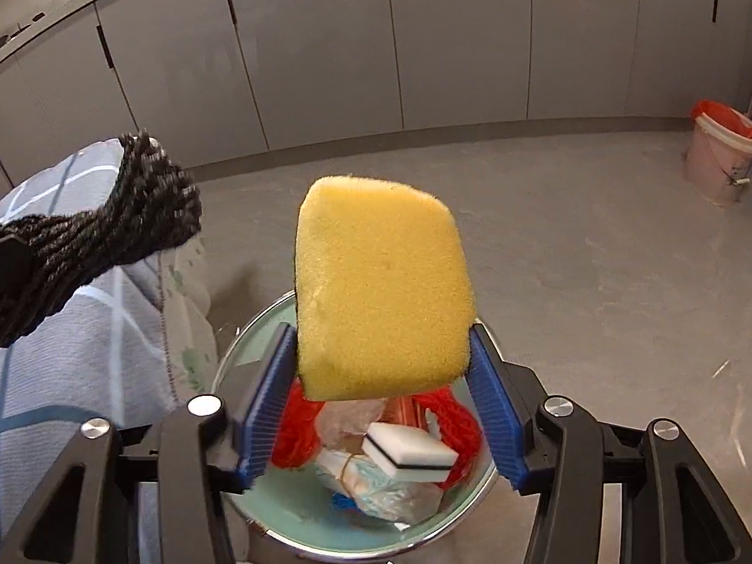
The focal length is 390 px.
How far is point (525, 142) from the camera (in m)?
1.184
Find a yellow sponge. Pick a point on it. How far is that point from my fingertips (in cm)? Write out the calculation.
Where the fingertips would meet: at (380, 343), depth ≈ 12.9 cm
Yellow sponge: at (384, 295), depth ≈ 10.7 cm
Ahead = object depth - fingertip depth = 10.7 - 12.9 = -2.2 cm
Right of the fingertips ≈ 0.1 cm
Down from the fingertips ≈ -2.0 cm
Distance = sqrt(ahead^2 + right^2 + down^2) = sqrt((-2.2)^2 + 0.1^2 + (-2.0)^2) = 3.0 cm
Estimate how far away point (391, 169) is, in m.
1.149
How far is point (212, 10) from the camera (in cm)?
85.1
